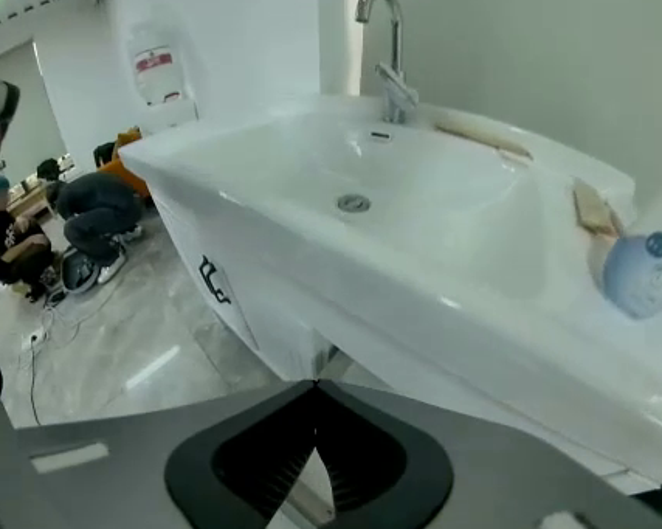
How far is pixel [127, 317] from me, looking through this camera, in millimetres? roughly 988 millimetres
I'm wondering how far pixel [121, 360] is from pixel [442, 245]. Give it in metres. roughly 1.321 metres
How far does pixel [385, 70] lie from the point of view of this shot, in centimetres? roughly 35.9 centimetres
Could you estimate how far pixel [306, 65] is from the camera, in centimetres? roughly 55.1 centimetres
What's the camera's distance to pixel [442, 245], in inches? roughly 14.1 inches
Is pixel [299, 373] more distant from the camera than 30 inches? no
